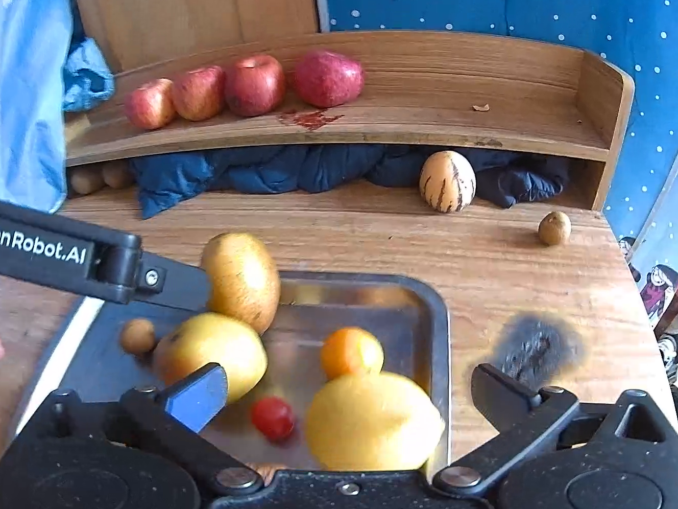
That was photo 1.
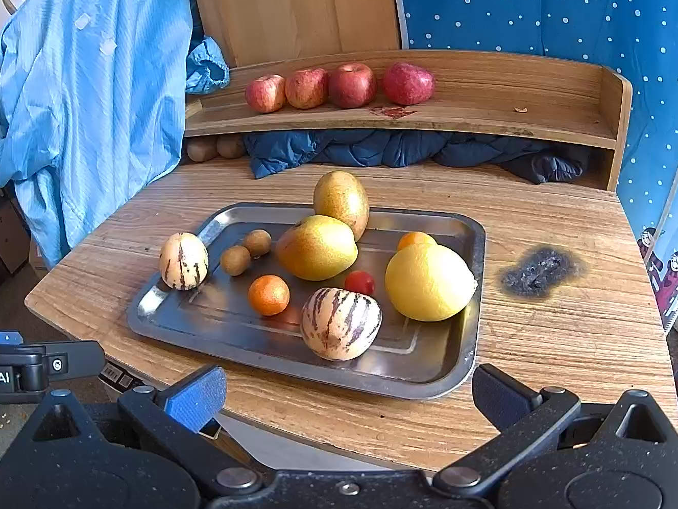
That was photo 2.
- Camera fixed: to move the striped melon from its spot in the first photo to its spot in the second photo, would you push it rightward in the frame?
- No
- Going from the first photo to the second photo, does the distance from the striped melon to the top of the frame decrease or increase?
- Increase
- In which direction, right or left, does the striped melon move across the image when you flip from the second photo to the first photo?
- Right
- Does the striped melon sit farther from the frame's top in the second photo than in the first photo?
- Yes
